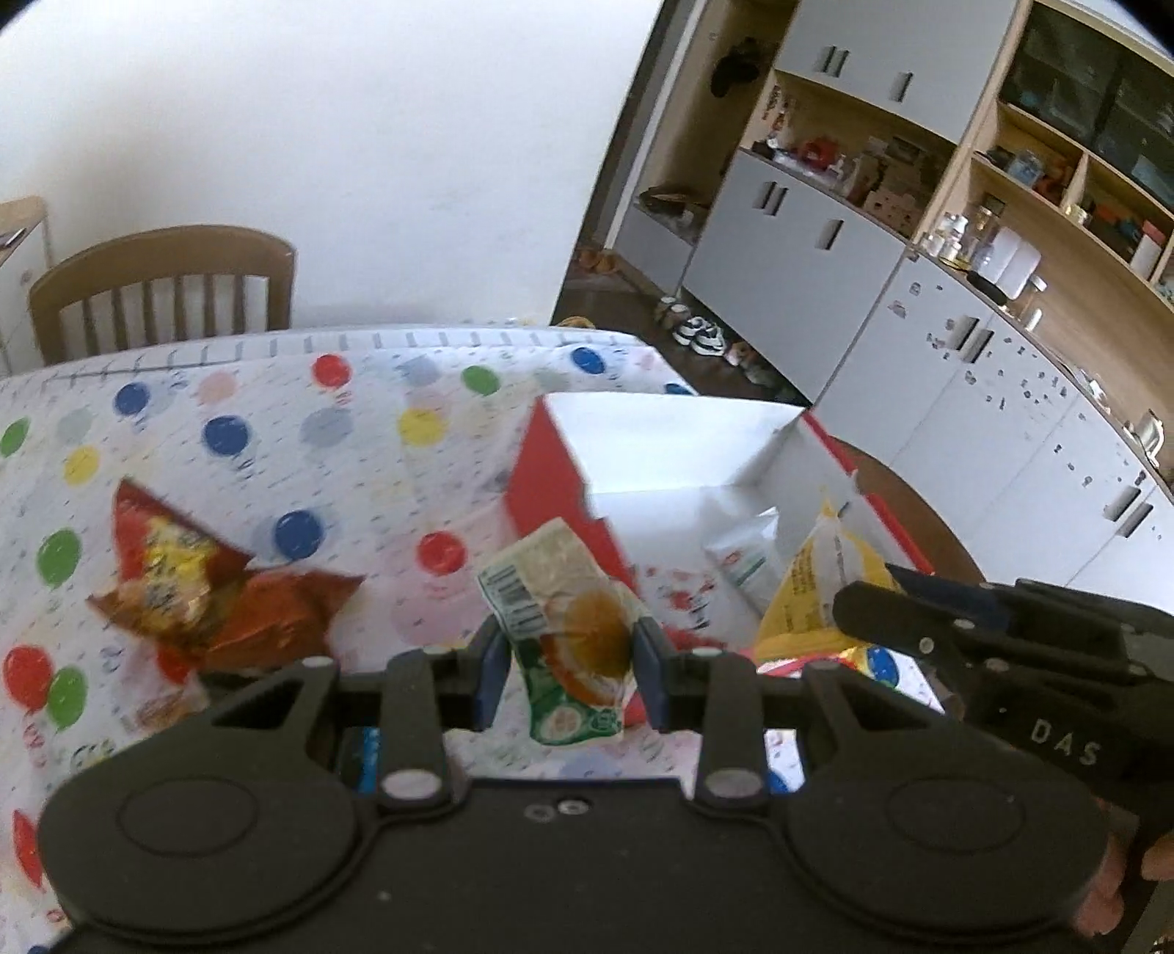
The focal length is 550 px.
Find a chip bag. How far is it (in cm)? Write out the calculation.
Position in the image: (564, 614)
Edges: (537, 530), (608, 736)
Apparent size = √((608 − 537)² + (736 − 530)²) = 218 px
Real size ≈ 6.3 cm
Depth = focal length × real size / apparent size = 550 × 6.3 / 218 = 15.9 cm
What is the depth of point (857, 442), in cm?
191.6
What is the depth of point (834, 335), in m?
1.92
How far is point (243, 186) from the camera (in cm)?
81.0
